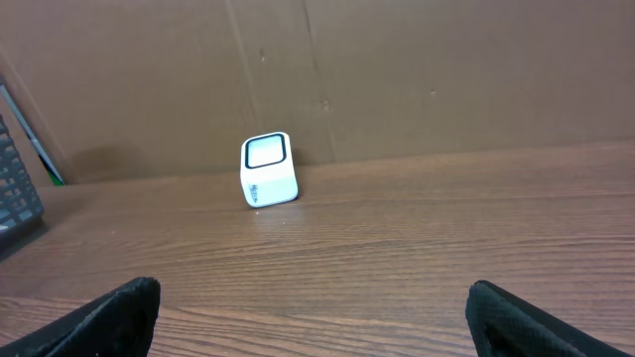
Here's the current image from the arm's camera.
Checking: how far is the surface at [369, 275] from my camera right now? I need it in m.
roughly 0.353 m
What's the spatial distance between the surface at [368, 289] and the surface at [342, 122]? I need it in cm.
roughly 35.6 cm
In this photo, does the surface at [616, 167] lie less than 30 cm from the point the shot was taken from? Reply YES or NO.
NO
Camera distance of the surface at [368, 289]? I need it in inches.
roughly 13.2 in
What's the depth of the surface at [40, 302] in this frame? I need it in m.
roughly 0.427 m
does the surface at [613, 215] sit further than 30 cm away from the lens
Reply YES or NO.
YES
